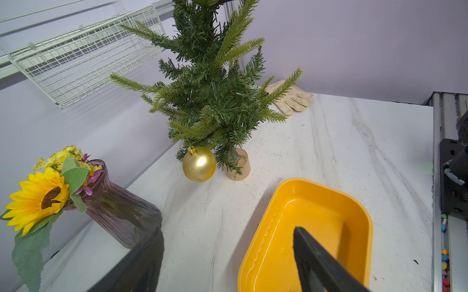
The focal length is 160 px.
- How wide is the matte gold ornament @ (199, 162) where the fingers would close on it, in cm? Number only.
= 5.6
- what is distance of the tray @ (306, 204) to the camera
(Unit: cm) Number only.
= 37.8
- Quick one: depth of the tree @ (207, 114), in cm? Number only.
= 25.6
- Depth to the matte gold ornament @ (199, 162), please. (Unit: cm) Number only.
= 26.3
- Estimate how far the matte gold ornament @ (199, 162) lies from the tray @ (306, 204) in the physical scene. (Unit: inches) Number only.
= 10.7
